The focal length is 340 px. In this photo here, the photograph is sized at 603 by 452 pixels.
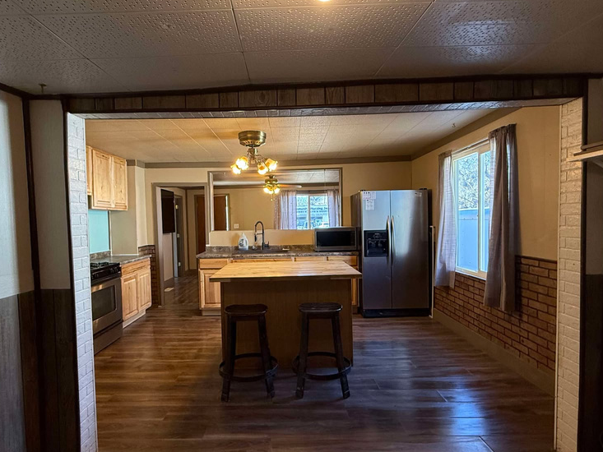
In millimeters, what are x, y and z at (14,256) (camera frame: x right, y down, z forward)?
(-1483, 160, 1693)

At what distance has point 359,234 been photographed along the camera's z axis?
4874mm

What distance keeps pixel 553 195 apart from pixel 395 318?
2622 millimetres

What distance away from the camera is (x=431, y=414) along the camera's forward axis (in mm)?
2432

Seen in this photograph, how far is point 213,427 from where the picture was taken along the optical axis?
2251 mm

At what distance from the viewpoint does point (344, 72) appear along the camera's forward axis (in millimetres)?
1748

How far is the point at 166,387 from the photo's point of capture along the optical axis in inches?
110

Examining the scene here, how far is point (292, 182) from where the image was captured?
301 inches

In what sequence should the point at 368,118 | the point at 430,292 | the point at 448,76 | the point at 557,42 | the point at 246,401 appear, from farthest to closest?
1. the point at 430,292
2. the point at 368,118
3. the point at 246,401
4. the point at 448,76
5. the point at 557,42

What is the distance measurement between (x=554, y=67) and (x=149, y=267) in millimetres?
5100

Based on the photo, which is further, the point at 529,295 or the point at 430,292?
the point at 430,292

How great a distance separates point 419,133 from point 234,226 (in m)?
5.79

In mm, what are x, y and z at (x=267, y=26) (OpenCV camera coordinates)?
(-130, -741, 1287)

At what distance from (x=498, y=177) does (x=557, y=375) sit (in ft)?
5.39

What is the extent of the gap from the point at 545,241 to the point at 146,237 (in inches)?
196

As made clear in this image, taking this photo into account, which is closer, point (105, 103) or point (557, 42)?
point (557, 42)

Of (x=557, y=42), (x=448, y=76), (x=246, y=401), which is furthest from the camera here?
(x=246, y=401)

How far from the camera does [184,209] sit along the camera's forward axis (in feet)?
27.8

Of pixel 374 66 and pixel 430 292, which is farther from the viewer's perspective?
pixel 430 292

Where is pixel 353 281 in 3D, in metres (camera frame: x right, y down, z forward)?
(0.72, 0.80, 4.95)

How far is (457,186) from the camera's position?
4.19 meters

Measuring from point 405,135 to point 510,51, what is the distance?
249 centimetres

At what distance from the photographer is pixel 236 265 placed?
3588 millimetres
